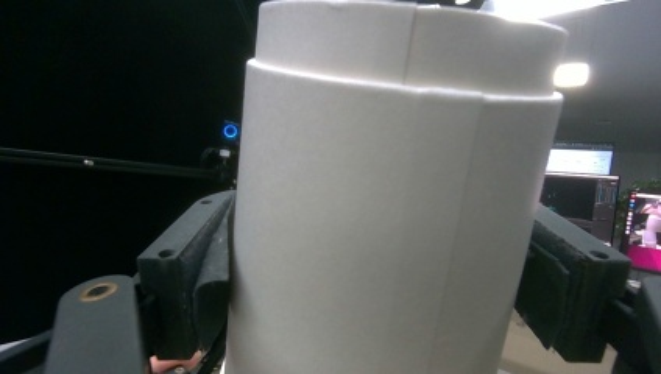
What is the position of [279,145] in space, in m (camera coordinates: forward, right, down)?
(0.060, -0.009, -0.007)

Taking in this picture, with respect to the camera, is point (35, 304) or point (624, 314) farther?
point (35, 304)

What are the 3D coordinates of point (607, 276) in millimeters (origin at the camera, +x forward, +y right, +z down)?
(67, 55, 18)

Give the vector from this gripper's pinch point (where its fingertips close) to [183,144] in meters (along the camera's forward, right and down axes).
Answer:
(1.288, -0.617, -0.184)

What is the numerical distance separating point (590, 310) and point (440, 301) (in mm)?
35

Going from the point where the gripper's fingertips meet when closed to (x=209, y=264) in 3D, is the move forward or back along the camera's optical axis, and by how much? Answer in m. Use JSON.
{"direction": "back", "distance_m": 0.040}

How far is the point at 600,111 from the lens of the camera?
431.8 cm

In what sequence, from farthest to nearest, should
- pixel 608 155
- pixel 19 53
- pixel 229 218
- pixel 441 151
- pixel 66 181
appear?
pixel 608 155
pixel 66 181
pixel 19 53
pixel 229 218
pixel 441 151

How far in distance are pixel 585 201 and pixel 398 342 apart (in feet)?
6.567

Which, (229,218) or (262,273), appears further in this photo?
(229,218)

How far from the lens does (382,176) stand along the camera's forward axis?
0.176ft

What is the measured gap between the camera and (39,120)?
103.3cm

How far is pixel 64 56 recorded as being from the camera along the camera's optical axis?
104.4cm

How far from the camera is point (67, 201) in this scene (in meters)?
1.135

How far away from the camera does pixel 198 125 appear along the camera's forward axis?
143.8 centimetres

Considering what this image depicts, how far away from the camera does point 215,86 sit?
1.460 metres

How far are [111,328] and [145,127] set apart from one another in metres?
1.407

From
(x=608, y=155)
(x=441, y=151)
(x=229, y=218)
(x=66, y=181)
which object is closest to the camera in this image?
(x=441, y=151)

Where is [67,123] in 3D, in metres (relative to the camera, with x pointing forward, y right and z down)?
(1.088, -0.849, -0.205)

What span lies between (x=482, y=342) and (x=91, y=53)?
1.384m

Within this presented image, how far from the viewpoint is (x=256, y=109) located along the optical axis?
0.064 metres

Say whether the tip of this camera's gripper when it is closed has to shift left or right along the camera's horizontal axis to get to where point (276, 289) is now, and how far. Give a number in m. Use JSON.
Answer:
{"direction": "left", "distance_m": 0.019}

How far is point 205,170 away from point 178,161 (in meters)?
0.118

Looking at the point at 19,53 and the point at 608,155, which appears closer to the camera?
the point at 19,53

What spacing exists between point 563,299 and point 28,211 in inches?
55.51

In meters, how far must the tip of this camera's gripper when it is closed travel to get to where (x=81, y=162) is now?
1.328

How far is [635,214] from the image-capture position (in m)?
1.515
